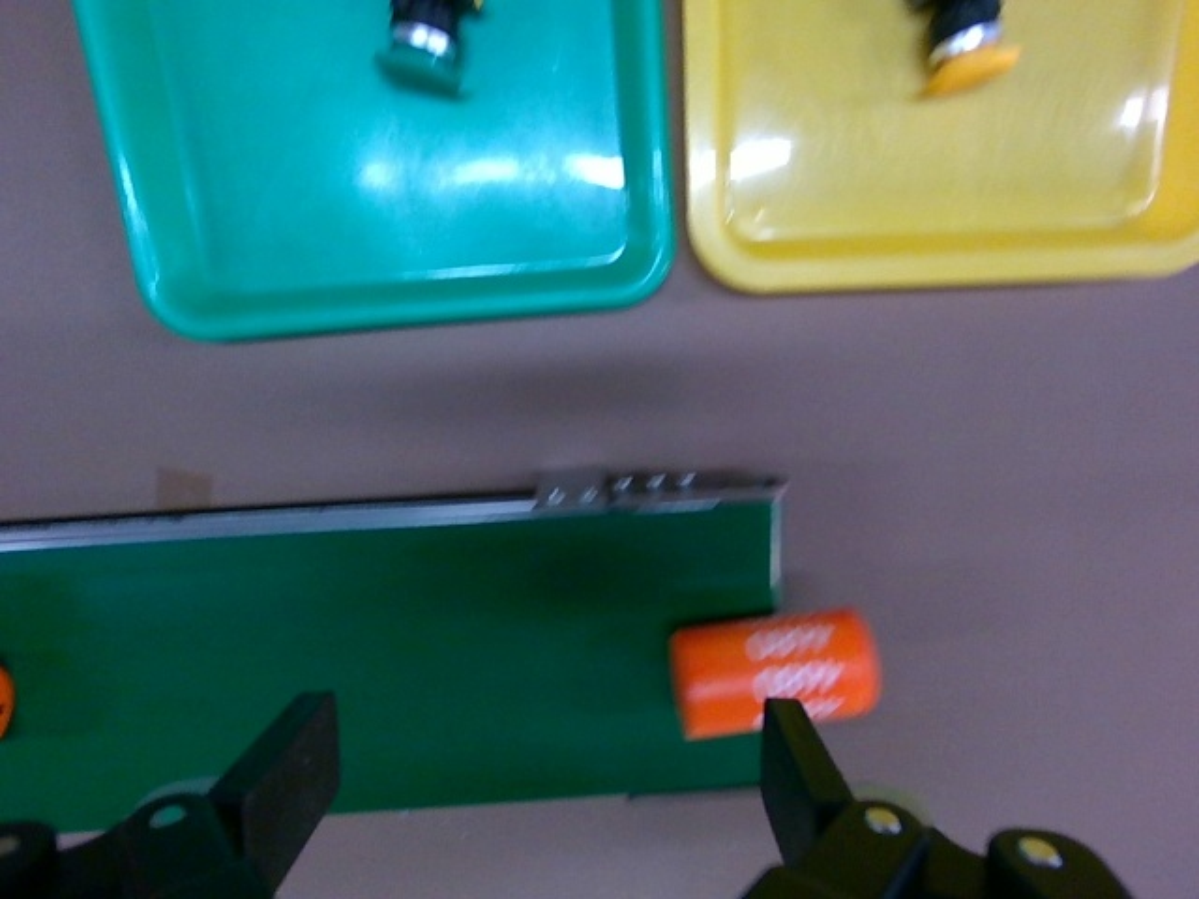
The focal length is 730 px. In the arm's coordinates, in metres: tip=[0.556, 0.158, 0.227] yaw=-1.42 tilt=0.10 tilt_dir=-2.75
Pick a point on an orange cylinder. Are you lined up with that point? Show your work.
Orange cylinder: at (817, 660)
Spot straight below the gripper: (567, 510)
Offset right in the image ≈ 0.110 m
Offset up in the image ≈ -0.066 m
Image right, in the arm's axes = (cos(yaw), sin(yaw)) = (cos(-1.42), sin(-1.42)) = (0.150, -0.989)
Image up, in the arm's axes = (-sin(yaw), cos(yaw)) = (0.989, 0.150)
Move = offset right · image right + offset up · image up = 0.110 · (0.150, -0.989) + (-0.066) · (0.989, 0.150) = (-0.049, -0.119) m
Target = tip + move = (0.556, 0.158) + (-0.049, -0.119) = (0.507, 0.039) m
Distance to move = √((-0.049)² + (-0.119)²) = 0.129 m
Lined up (within 0.02 m)? 0.129 ≥ 0.02, so no
